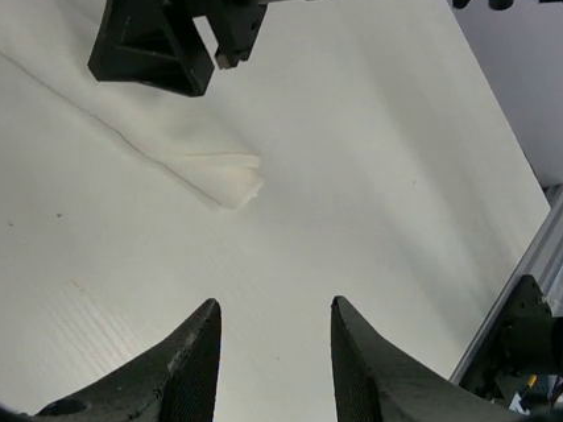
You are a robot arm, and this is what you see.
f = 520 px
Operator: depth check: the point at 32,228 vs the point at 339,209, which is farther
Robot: point at 339,209
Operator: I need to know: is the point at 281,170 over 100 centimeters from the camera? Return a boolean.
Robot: false
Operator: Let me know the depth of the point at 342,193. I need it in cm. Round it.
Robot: 49
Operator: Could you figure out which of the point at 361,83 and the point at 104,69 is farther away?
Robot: point at 361,83
